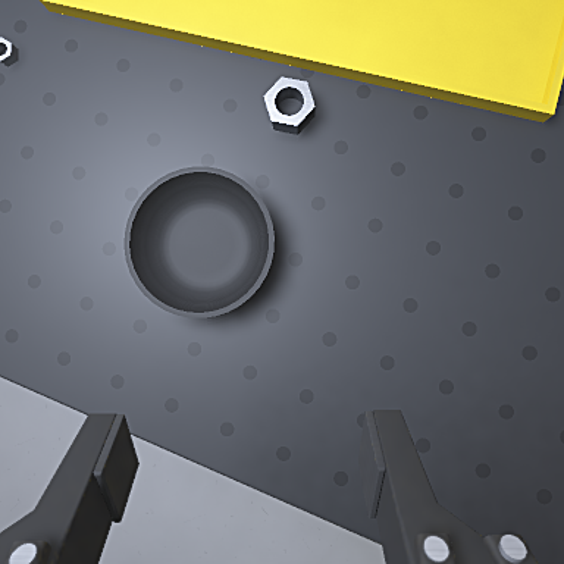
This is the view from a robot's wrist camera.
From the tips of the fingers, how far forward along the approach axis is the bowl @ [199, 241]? around 15 cm
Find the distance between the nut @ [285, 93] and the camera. around 24 cm
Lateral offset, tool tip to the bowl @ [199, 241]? left 4 cm
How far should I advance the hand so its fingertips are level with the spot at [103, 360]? around 11 cm
